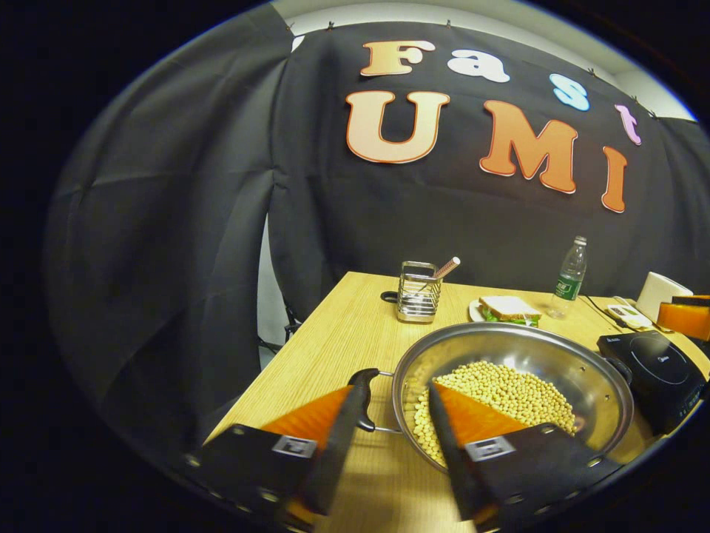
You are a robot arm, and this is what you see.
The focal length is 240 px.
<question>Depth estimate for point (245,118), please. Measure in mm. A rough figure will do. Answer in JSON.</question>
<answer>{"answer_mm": 509}</answer>
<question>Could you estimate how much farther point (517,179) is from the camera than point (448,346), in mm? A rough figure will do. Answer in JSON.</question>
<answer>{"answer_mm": 304}</answer>
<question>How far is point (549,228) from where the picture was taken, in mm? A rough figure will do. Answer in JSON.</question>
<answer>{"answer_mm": 575}</answer>
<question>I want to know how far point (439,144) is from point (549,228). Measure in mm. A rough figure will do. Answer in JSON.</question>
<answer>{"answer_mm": 479}</answer>
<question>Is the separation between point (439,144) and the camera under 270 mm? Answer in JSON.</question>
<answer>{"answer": false}</answer>
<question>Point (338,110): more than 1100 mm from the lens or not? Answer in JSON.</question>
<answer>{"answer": false}</answer>
